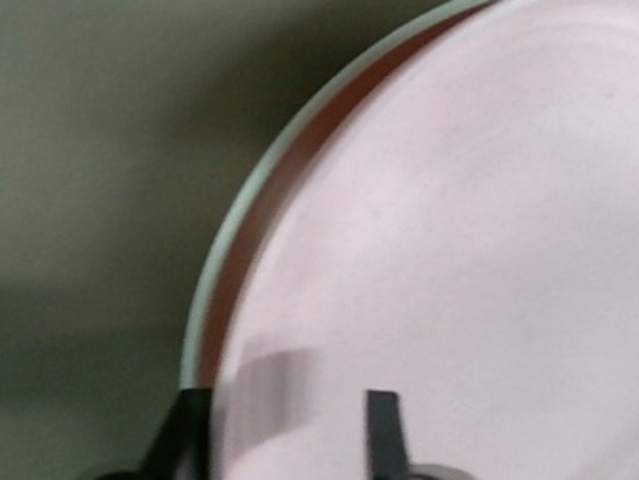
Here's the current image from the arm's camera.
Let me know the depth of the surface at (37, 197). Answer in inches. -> 6.9 inches or so.
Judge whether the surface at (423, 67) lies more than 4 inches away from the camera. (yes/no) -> yes
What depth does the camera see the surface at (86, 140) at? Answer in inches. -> Roughly 6.8 inches.
